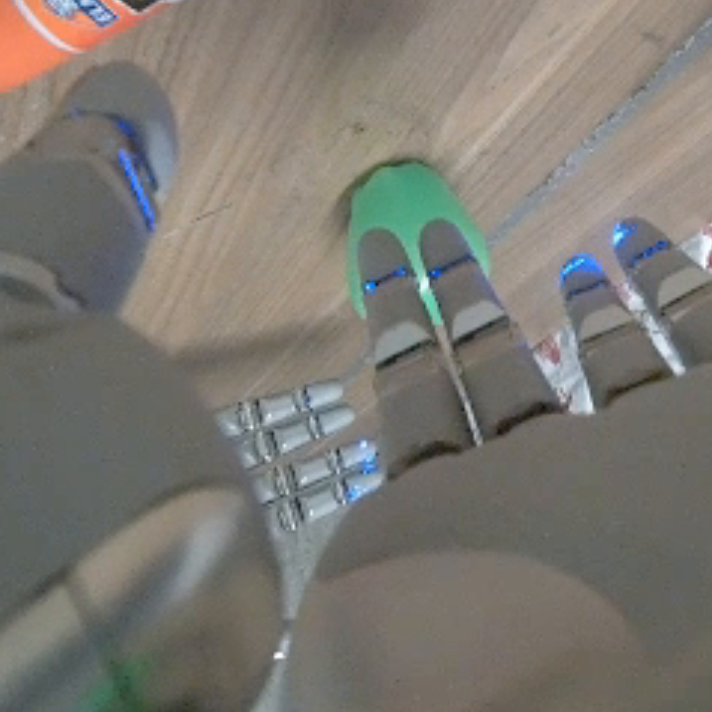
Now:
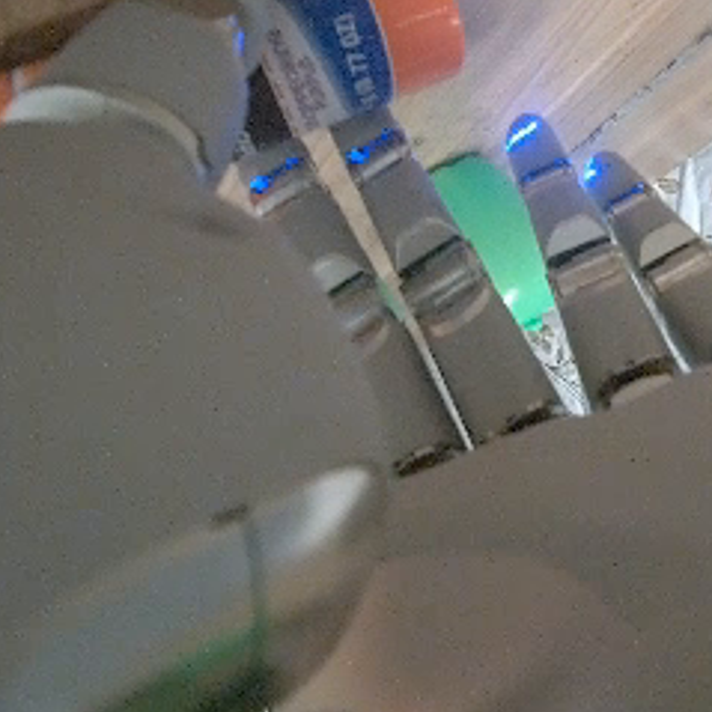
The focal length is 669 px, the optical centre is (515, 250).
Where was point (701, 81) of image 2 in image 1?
[653, 149]
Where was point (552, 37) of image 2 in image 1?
[473, 43]
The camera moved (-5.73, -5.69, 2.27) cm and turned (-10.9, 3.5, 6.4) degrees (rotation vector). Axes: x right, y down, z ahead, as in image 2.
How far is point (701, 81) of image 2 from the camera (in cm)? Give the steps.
Same point in image 1: (653, 149)
Lens distortion: small, but non-square pixels can throw off triangulation
Depth ≈ 39.0 cm
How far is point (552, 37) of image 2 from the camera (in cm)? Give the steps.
Same point in image 1: (473, 43)
Lens distortion: small, but non-square pixels can throw off triangulation
Depth ≈ 22.9 cm
